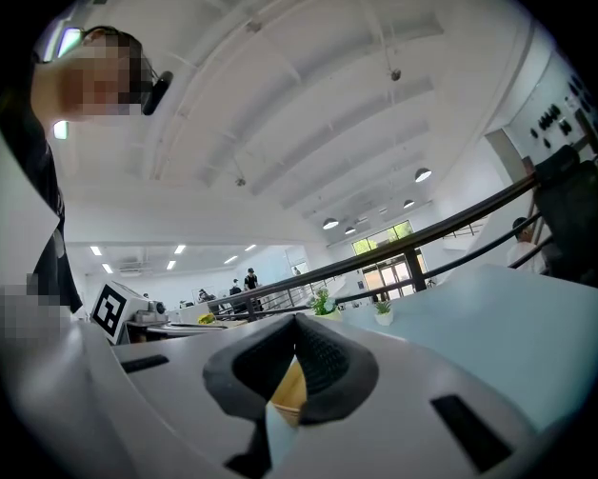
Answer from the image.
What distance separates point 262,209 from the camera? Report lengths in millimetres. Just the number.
4230

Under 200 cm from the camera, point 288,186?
no

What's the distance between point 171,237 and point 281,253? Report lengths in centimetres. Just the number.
414.1

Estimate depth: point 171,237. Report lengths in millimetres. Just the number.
2052

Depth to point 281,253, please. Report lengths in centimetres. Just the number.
584.9

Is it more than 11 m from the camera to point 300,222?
no

